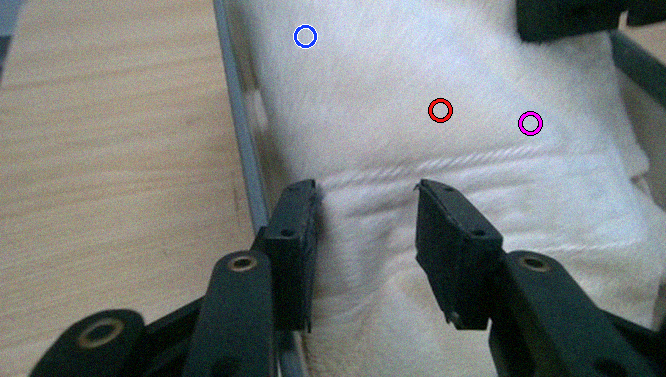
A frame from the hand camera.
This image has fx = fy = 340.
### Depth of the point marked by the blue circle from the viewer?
5.7in

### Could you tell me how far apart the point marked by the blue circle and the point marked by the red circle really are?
2.5in

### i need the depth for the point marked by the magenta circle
5.8in

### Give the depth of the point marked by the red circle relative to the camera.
5.3in

